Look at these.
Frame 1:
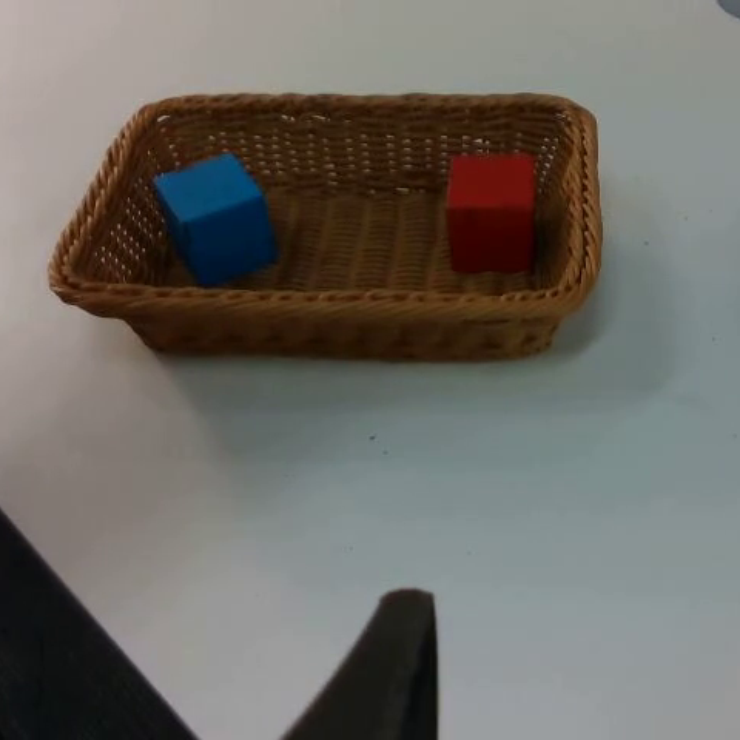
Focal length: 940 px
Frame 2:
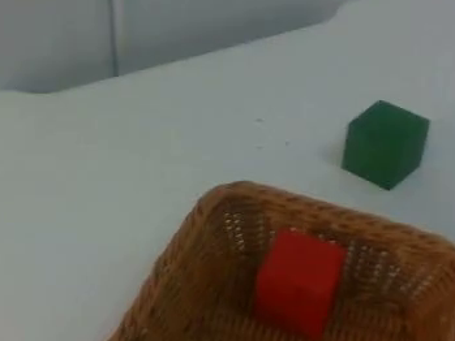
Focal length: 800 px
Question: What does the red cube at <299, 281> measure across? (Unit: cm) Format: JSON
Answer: {"answer_cm": 5.1}

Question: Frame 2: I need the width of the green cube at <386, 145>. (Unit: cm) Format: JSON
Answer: {"answer_cm": 7.4}

